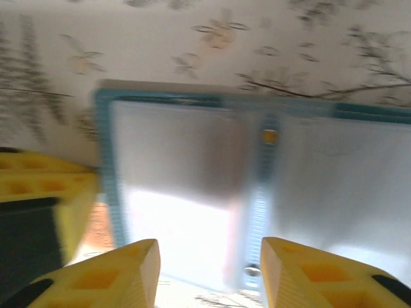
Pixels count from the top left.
Estimate how much forward motion is left before the fingertips draw level with the credit cards at pixel (183, 212). (in cm) Digits only. 2.9
how far sideways is the credit cards at pixel (183, 212) from the tool tip
(in cm) 1.3 to the left
